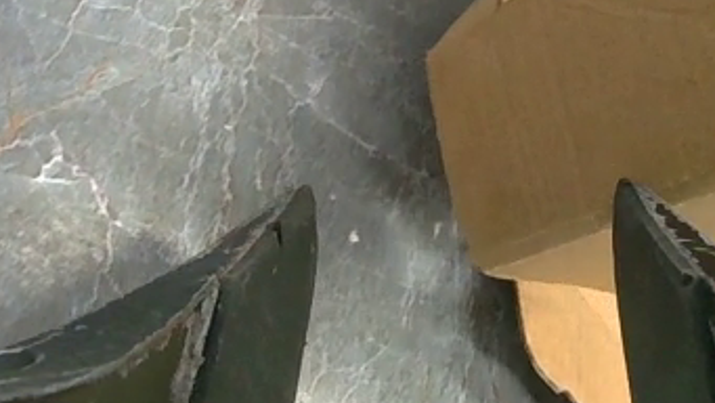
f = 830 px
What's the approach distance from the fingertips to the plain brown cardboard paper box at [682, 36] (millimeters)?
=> 21 mm.
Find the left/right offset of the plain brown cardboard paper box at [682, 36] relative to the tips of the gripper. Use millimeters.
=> Right: 39 mm.
